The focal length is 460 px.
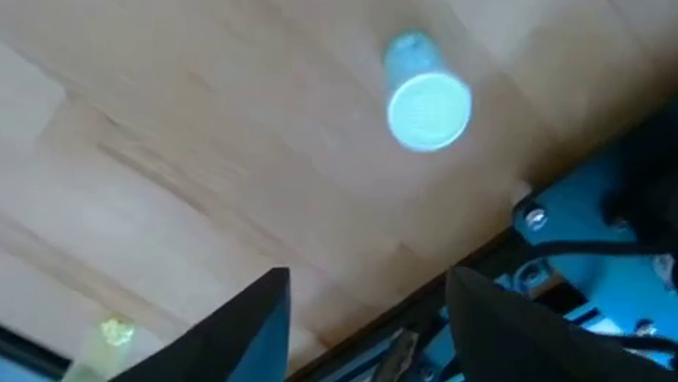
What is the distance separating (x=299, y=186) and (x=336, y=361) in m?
0.132

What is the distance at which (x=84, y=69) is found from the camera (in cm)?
21.5

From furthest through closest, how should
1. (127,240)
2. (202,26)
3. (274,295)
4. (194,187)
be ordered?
1. (127,240)
2. (194,187)
3. (202,26)
4. (274,295)

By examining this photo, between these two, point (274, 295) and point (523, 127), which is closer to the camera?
point (274, 295)

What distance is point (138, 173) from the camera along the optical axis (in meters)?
0.246

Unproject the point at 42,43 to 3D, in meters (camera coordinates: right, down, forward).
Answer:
(-0.136, -0.067, 0.209)

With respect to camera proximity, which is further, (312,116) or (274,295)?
(312,116)

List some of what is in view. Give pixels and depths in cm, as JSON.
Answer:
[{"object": "pale green bottle", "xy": [103, 351], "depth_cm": 32.4}]

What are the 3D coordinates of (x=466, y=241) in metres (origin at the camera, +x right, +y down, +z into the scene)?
(0.073, 0.029, 0.263)

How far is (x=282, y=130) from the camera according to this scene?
0.753 ft

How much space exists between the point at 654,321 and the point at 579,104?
0.418ft

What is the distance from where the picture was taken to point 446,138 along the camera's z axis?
0.159 m

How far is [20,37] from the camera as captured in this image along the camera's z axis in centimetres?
20.7

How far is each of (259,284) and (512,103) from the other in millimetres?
172

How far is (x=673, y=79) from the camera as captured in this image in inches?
8.23

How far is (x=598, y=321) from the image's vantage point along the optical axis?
0.257m

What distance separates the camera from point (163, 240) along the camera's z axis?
272mm

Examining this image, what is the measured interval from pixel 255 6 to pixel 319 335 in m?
0.213
